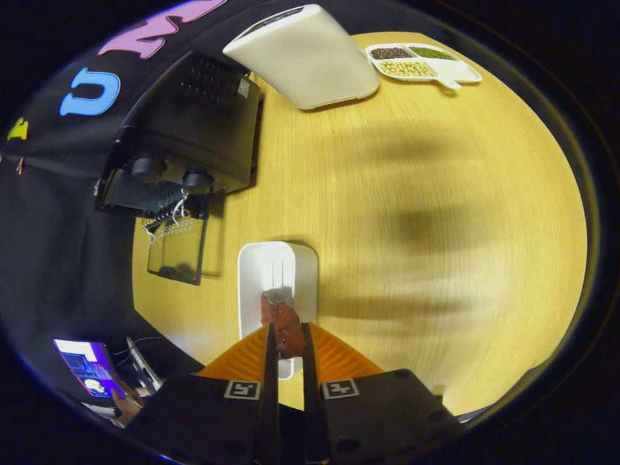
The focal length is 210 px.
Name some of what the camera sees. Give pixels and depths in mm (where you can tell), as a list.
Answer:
- white appliance (307, 58)
- black toaster oven (197, 129): 193 mm
- wooden bench (417, 226): 174 mm
- white oblong tray (256, 271): 223 mm
- lit screen (88, 368)
- white divided dish (423, 63)

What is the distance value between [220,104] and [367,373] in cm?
34.7

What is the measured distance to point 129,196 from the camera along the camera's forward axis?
0.34 meters

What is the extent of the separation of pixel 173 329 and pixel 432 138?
0.65 m

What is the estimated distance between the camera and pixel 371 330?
0.588 ft

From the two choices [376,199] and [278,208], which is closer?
[376,199]

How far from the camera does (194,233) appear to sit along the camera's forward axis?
33.8cm

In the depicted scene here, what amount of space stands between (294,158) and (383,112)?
0.434ft

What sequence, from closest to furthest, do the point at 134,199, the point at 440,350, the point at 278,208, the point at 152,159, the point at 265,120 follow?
the point at 440,350
the point at 152,159
the point at 278,208
the point at 265,120
the point at 134,199

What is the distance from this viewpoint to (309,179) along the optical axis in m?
0.24

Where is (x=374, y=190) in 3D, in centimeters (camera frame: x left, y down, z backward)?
(-6.4, -4.7, -19.8)

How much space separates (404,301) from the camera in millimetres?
169

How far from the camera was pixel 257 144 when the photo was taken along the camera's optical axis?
0.961 ft

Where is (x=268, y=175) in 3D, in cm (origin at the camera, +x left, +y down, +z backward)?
(5.4, -8.8, -27.1)

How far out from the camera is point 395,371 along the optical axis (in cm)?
6.6

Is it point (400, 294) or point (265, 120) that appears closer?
point (400, 294)

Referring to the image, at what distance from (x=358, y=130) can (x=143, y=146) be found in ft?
0.76

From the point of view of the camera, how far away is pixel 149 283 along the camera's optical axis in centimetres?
49.2
